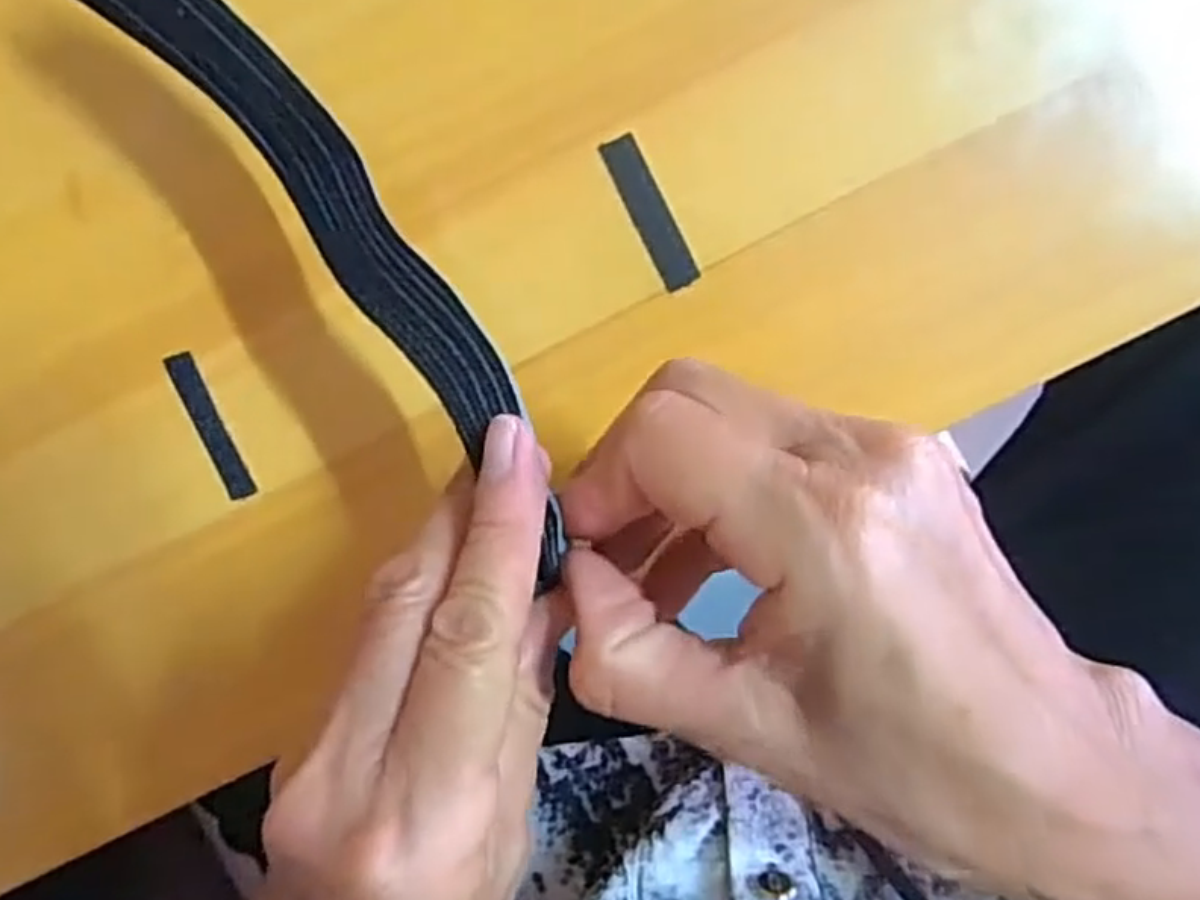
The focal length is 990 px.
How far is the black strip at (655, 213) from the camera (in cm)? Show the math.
Edges: (612, 139), (687, 288)
Real size ≈ 4.9 cm
Size in pixels = √((687 - 612)² + (288 - 139)²) = 167 px
Distance from the camera = focal length · real size / size in pixels = 990 · 4.9 / 167 = 29.0 cm
